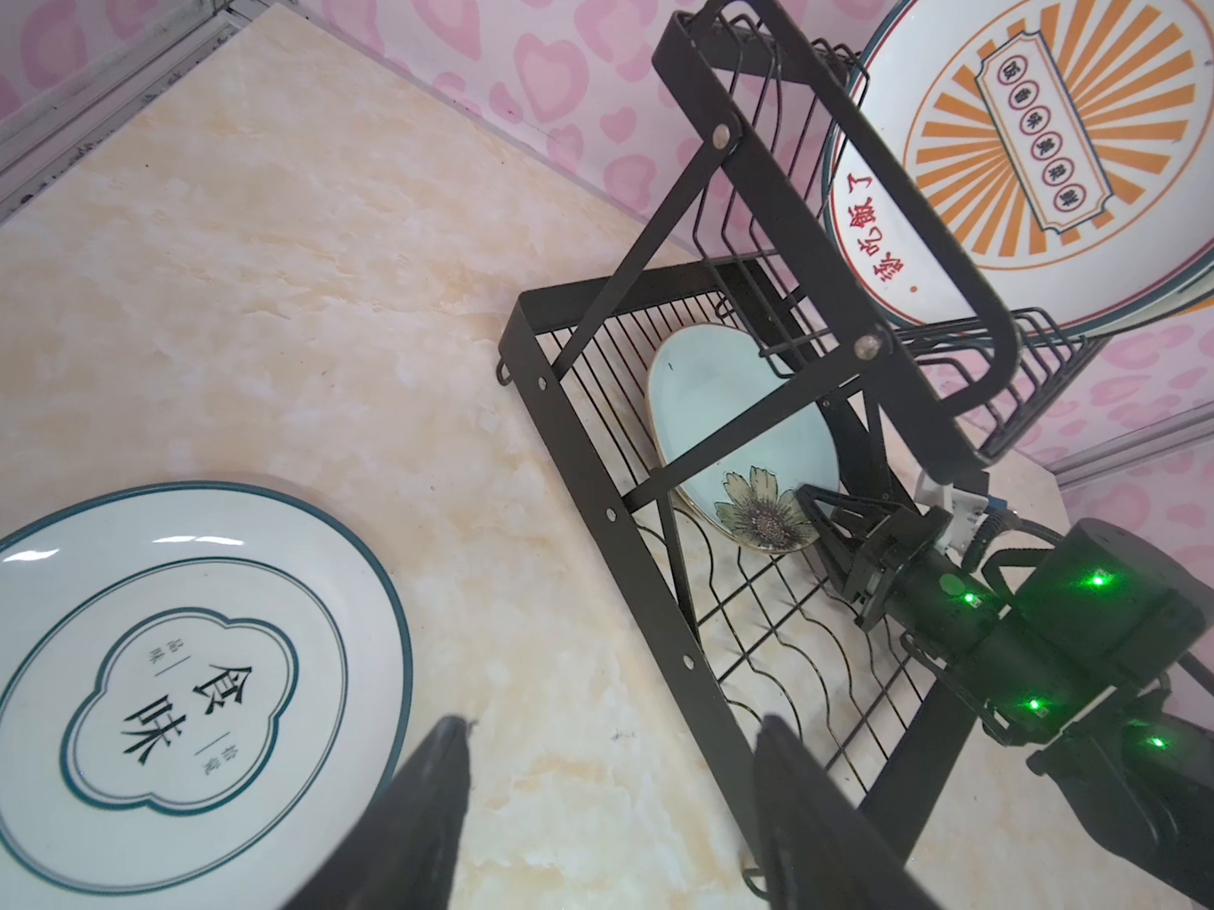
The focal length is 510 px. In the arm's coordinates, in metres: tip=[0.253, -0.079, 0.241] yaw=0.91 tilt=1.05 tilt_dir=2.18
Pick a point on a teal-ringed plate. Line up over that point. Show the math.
Teal-ringed plate: pixel (158, 677)
Going straight down, the gripper lands at: (407, 759)
Offset right in the image ≈ -0.118 m
Offset up in the image ≈ 0.033 m
Image right, in the arm's axes = (cos(yaw), sin(yaw)) = (cos(0.91), sin(0.91)) = (0.614, 0.790)
Image up, in the arm's axes = (-sin(yaw), cos(yaw)) = (-0.790, 0.614)
Move = offset right × image right + offset up × image up = -0.118 × (0.614, 0.790) + 0.033 × (-0.790, 0.614) = (-0.099, -0.073) m
New position = tip + move = (0.253, -0.079) + (-0.099, -0.073) = (0.154, -0.152) m
Length of the move = √((-0.099)² + (-0.073)²) = 0.123 m
Already lined up (within 0.02 m)? 0.123 ≥ 0.02, so no
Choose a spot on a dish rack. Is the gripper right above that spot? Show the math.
Dish rack: pixel (583, 472)
Going straight down, the gripper lands at: (407, 759)
Offset right in the image ≈ 0.076 m
Offset up in the image ≈ 0.153 m
Image right, in the arm's axes = (cos(yaw), sin(yaw)) = (cos(0.91), sin(0.91)) = (0.614, 0.790)
Image up, in the arm's axes = (-sin(yaw), cos(yaw)) = (-0.790, 0.614)
Move = offset right × image right + offset up × image up = 0.076 × (0.614, 0.790) + 0.153 × (-0.790, 0.614) = (-0.074, 0.154) m
New position = tip + move = (0.253, -0.079) + (-0.074, 0.154) = (0.179, 0.075) m
Length of the move = √((-0.074)² + 0.154²) = 0.171 m
Lined up (within 0.02 m)? 0.171 ≥ 0.02, so no
